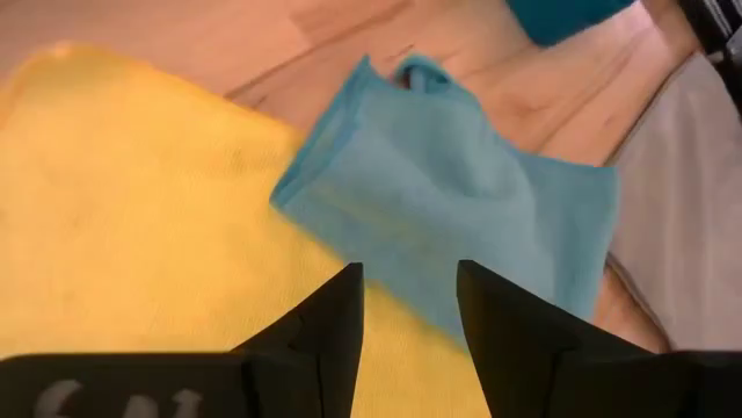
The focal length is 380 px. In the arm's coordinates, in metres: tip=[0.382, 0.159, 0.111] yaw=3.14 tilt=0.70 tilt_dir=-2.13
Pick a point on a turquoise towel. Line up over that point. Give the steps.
Turquoise towel: at (408, 186)
Where the gripper would land: (312, 289)
Offset right in the picture ~ 0.040 m
Offset up in the picture ~ 0.053 m
Picture right, in the arm's axes = (cos(yaw), sin(yaw)) = (cos(3.14), sin(3.14)) = (-1.000, 0.002)
Picture up, in the arm's axes = (-sin(yaw), cos(yaw)) = (-0.002, -1.000)
Move = offset right * picture right + offset up * picture up = 0.040 * (-1.000, 0.002) + 0.053 * (-0.002, -1.000) = (-0.040, -0.053) m
New position = tip + move = (0.382, 0.159) + (-0.040, -0.053) = (0.342, 0.106) m
Distance to move = sqrt((-0.040)**2 + (-0.053)**2) = 0.066 m
Lined up already (within 0.02 m)? 0.066 >= 0.02, so no
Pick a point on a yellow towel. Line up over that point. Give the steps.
Yellow towel: at (155, 262)
Where the gripper would land: (312, 289)
Offset right in the picture ~ -0.078 m
Offset up in the picture ~ 0.011 m
Picture right, in the arm's axes = (cos(yaw), sin(yaw)) = (cos(3.14), sin(3.14)) = (-1.000, 0.002)
Picture up, in the arm's axes = (-sin(yaw), cos(yaw)) = (-0.002, -1.000)
Move = offset right * picture right + offset up * picture up = -0.078 * (-1.000, 0.002) + 0.011 * (-0.002, -1.000) = (0.078, -0.011) m
New position = tip + move = (0.382, 0.159) + (0.078, -0.011) = (0.460, 0.148) m
Distance to move = sqrt(0.078**2 + (-0.011)**2) = 0.079 m
Lined up already (within 0.02 m)? 0.079 >= 0.02, so no
